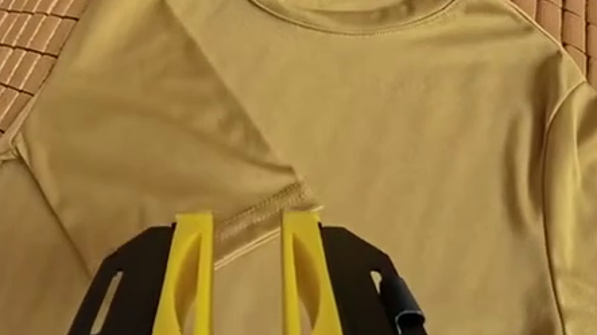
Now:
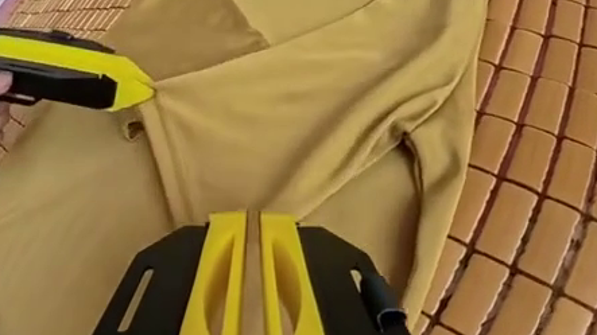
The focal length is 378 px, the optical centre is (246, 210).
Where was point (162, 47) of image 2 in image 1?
[129, 154]
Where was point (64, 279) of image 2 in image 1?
out of view
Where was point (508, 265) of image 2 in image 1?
out of view
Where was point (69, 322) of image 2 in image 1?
out of view
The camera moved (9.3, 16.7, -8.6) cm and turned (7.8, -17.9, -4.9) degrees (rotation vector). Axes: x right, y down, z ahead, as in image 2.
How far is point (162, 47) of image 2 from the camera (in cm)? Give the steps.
Same point in image 1: (129, 154)
Lens distortion: too large to triangulate
Depth ≈ 37.7 cm
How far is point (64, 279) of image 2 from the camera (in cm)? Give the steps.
Same point in image 1: out of view, so can't triangulate
Depth ≈ 31.0 cm
